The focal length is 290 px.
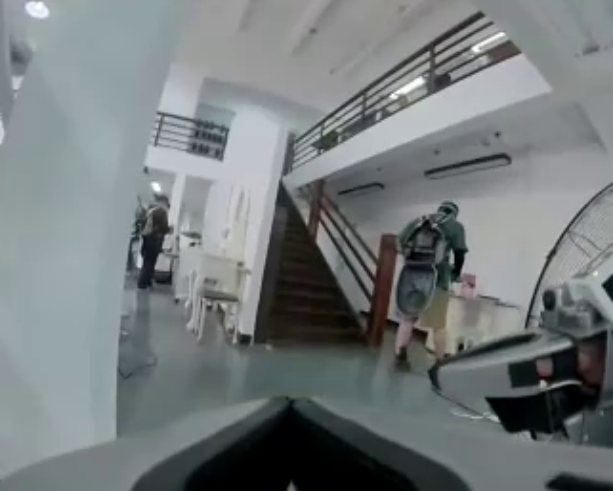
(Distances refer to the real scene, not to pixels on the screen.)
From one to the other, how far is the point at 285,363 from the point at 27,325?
2058 millimetres

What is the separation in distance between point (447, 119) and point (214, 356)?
10.159 feet

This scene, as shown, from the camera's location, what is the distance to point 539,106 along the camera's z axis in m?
1.910

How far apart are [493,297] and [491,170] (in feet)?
5.263

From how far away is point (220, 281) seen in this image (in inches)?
108.81

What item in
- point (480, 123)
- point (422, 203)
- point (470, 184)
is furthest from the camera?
point (422, 203)

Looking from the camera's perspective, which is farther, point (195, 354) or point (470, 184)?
point (470, 184)

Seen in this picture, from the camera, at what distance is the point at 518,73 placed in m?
1.924

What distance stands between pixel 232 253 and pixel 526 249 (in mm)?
3341

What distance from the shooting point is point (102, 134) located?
387 millimetres

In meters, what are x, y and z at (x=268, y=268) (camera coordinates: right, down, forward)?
(-0.349, 0.209, 2.600)

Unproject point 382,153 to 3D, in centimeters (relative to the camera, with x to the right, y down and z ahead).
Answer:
(101.4, -122.0, 369.3)

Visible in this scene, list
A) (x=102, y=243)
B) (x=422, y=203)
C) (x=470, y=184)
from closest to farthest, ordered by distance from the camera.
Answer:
(x=102, y=243) → (x=470, y=184) → (x=422, y=203)

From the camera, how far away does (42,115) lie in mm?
341

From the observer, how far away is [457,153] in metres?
3.577

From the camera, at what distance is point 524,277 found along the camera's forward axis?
9.250ft

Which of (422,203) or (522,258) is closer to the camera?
(522,258)

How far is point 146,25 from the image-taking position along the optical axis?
40.0cm

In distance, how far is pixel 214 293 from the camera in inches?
97.54

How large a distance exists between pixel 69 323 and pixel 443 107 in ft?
10.969

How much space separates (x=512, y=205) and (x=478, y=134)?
3.067 ft

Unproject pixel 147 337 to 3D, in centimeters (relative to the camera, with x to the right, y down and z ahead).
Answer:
(-132.3, 76.2, 213.4)
